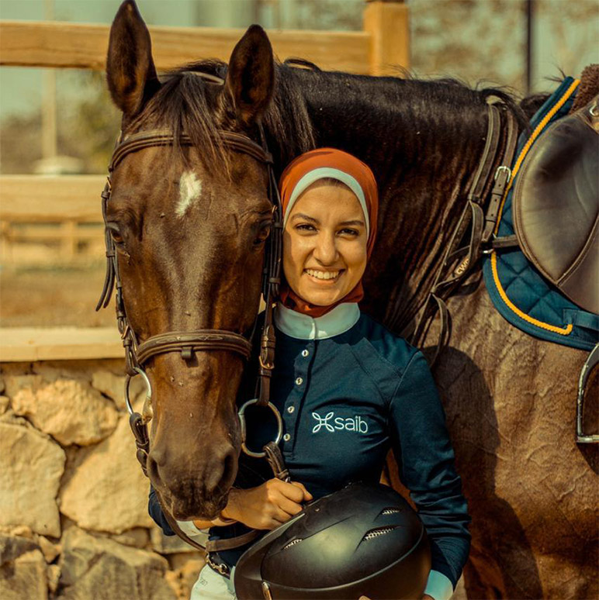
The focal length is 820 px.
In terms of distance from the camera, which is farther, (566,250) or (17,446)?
(17,446)

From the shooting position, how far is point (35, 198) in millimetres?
3625

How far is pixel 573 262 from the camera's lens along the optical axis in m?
2.28

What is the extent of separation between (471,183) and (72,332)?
1.97m

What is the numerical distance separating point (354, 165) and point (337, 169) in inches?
2.8

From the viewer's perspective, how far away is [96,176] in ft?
12.2

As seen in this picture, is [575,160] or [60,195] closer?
[575,160]

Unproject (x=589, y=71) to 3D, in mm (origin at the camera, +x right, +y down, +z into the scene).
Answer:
(879, -693, 2475)

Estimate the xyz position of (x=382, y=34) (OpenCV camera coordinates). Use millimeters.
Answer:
(386, -1242, 3811)

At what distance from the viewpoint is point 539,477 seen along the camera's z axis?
2252mm

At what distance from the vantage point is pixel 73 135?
995 inches

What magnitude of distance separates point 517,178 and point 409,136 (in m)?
0.35

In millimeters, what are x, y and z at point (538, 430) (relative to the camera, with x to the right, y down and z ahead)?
(667, 364, 2271)

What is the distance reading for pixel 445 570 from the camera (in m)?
1.95

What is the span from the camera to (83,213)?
3.65 meters

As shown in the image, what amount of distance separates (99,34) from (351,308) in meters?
2.20

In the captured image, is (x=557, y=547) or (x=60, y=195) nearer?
(x=557, y=547)

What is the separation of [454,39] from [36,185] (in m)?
10.9

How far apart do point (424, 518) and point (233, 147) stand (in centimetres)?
102

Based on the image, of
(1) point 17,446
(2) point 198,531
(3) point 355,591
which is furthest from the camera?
(1) point 17,446

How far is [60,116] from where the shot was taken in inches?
1012

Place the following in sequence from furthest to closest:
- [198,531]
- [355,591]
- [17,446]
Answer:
[17,446] > [198,531] > [355,591]

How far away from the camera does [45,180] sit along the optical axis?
11.9 ft
